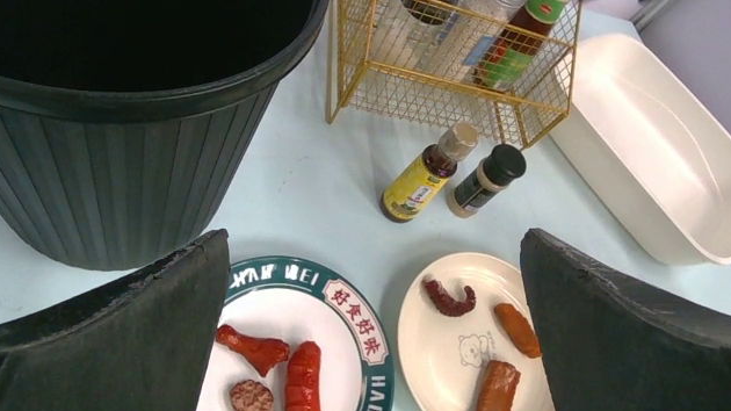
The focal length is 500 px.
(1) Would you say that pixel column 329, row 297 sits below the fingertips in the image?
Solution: Yes.
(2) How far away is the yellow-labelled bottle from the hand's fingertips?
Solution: 13.4 inches.
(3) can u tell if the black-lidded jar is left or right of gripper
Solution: Right.
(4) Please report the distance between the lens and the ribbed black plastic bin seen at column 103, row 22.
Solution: 15.9 inches.
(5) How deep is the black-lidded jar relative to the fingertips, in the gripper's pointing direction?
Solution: 10.2 inches.
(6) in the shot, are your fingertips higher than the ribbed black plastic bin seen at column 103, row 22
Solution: No.
